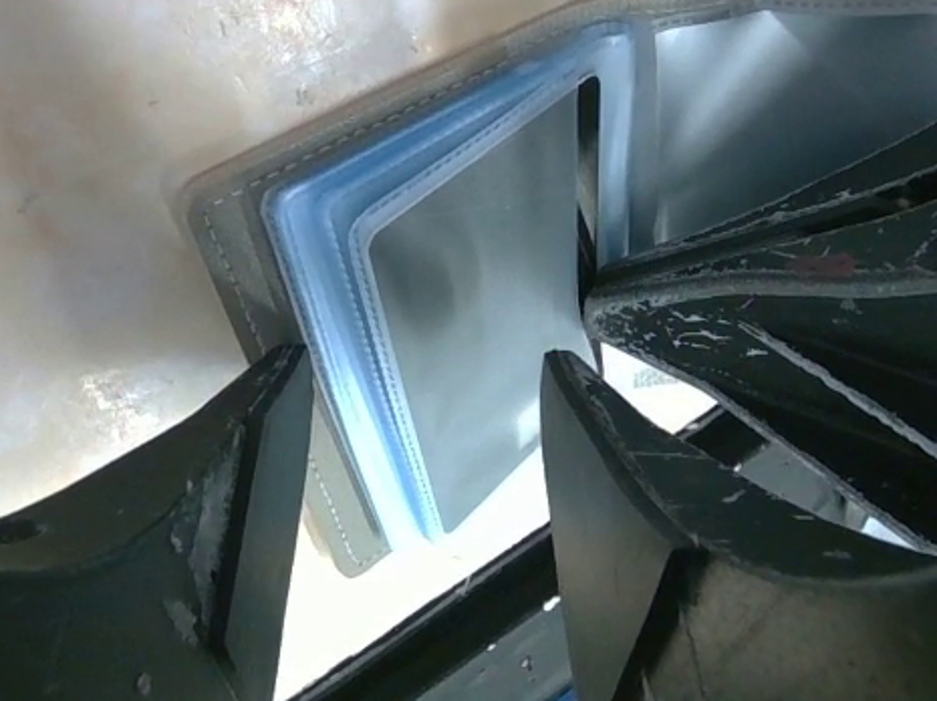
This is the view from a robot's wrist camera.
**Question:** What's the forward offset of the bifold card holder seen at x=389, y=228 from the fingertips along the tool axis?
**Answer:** 0.5 inches

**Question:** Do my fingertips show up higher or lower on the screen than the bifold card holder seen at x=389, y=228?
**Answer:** Lower

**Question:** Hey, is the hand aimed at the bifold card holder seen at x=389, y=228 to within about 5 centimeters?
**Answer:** Yes

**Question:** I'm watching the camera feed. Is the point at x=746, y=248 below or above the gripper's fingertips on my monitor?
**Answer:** Above

